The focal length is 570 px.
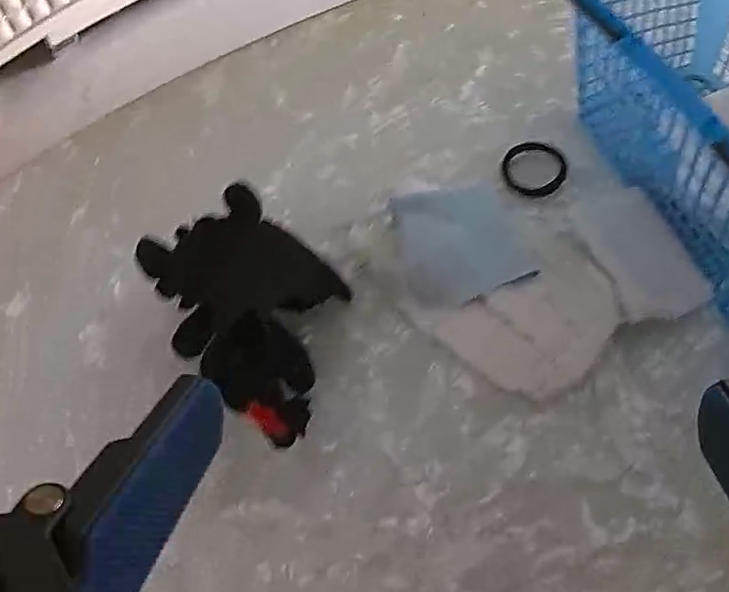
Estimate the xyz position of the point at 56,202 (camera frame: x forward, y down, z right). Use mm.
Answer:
(443, -71, -276)

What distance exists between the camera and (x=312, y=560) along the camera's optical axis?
27.7 cm

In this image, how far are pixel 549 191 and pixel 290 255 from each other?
0.558ft

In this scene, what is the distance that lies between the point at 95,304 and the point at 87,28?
1393 millimetres

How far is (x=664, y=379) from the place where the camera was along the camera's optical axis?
28.0 centimetres

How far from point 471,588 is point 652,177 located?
252 mm

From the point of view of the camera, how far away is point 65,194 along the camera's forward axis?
0.45m

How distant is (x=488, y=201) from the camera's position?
13.64 inches

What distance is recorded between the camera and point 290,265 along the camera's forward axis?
325 mm

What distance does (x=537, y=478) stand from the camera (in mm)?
274

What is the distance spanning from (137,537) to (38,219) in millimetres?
449

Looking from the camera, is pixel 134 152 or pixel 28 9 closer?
pixel 134 152

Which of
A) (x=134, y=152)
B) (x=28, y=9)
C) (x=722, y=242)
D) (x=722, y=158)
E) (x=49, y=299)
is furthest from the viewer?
(x=28, y=9)

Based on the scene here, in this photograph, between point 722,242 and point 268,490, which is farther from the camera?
point 268,490

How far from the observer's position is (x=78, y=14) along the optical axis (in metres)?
1.27

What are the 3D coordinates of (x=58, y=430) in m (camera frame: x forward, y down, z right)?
(0.339, 0.097, -0.211)

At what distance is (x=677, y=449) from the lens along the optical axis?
26.1 centimetres

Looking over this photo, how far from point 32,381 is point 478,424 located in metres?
0.31

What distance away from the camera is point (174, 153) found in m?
0.44

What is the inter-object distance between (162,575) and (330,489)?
117 millimetres

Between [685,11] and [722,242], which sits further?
[685,11]

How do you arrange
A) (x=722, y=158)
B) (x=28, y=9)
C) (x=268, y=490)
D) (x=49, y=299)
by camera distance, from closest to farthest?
(x=722, y=158), (x=268, y=490), (x=49, y=299), (x=28, y=9)

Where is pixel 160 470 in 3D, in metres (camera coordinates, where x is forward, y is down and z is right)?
(0.089, 0.030, -0.035)
